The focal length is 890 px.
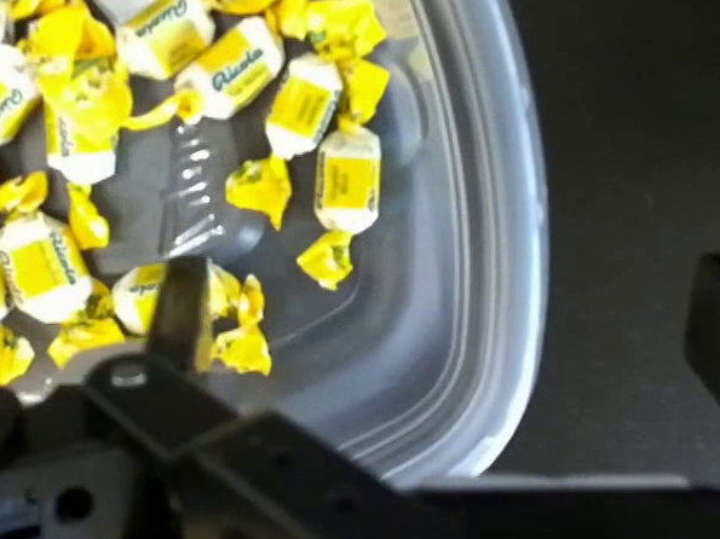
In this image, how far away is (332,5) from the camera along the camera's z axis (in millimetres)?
215

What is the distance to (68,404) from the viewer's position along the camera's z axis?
11.5 centimetres

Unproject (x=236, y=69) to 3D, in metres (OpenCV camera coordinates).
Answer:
(-0.031, -0.050, 0.216)

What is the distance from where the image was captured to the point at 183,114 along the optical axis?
0.217 m

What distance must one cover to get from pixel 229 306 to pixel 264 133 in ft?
0.149

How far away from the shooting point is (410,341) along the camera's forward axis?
9.21 inches

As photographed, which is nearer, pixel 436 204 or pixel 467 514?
pixel 467 514

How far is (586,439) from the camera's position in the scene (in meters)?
0.250

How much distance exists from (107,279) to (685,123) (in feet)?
0.508

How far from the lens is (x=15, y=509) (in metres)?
0.108

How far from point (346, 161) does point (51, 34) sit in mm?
79

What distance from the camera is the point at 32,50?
0.208 metres

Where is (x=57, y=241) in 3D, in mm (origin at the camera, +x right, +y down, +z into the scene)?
(-76, -7, 216)

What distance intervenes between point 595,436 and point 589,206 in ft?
0.208

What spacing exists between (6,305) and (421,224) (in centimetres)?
10.8

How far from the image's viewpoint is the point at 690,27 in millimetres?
228

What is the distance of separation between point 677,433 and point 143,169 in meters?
0.159

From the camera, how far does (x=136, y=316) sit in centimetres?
22.5

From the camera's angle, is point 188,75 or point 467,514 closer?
point 467,514

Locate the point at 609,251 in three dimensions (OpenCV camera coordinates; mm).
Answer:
(65, -5, 239)

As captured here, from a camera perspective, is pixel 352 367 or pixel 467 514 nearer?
pixel 467 514
